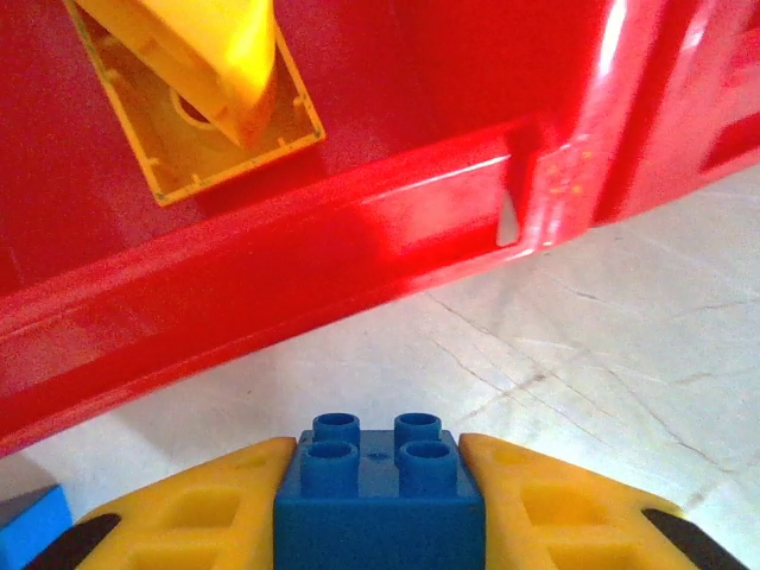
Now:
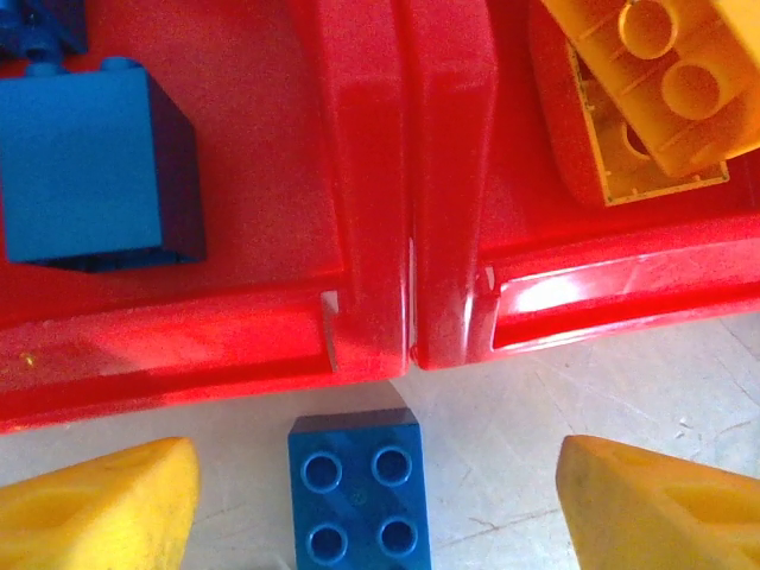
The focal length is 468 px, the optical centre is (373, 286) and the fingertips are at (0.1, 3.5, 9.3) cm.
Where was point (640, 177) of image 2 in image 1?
[208, 156]
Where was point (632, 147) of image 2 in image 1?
[190, 118]
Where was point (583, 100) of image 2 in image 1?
[97, 64]
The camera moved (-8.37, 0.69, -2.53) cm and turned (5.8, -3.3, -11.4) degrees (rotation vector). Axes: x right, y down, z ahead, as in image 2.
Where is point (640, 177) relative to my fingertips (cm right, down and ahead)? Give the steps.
In image 1: (208, 156)
Lens distortion: small
Without the rotation = (208, 156) rotated by (-5.8, 3.3, 11.4) degrees = (264, 181)
Disparity in x = 264 - 640 = -376 px
Pixels from centre = 264 - 373 = -109 px
Depth = (focal length · move right - pixels from centre · move ahead) / disparity = (468 · (-8.37) - (-109) · (-2.53)) / (-376) = (-3917.16 - 275.77) / (-376) = -4192.93 / (-376) = 11.2 cm
Right of the camera = (x - centre x) · depth / focal length = (640 - 373) · 11.2 / 468 = 6.4 cm
Down from the camera = (y - centre y) · depth / focal length = (177 - 286) · 11.2 / 468 = -2.6 cm
From the fingertips = (right, down, depth) - fingertips = (6.4, -2.6, 11.2) - (0.1, 3.5, 9.3) = (6.3, -6.1, 1.9) cm
If I closed now, would that point be between the fingertips? no
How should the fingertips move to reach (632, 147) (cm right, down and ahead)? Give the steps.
In image 1: (190, 118)
Lens distortion: small
Without the rotation = (190, 118) rotated by (-5.8, 3.3, 11.4) degrees = (256, 144)
Disparity in x = 256 - 632 = -376 px
Pixels from centre = 256 - 373 = -117 px
Depth = (focal length · move right - pixels from centre · move ahead) / disparity = (468 · (-8.37) - (-117) · (-2.53)) / (-376) = (-3917.16 - 296.01) / (-376) = -4213.17 / (-376) = 11.2 cm
Right of the camera = (x - centre x) · depth / focal length = (632 - 373) · 11.2 / 468 = 6.2 cm
Down from the camera = (y - centre y) · depth / focal length = (147 - 286) · 11.2 / 468 = -3.3 cm
From the fingertips = (right, down, depth) - fingertips = (6.2, -3.3, 11.2) - (0.1, 3.5, 9.3) = (6.1, -6.8, 1.9) cm
If I closed now, would that point be between the fingertips? no
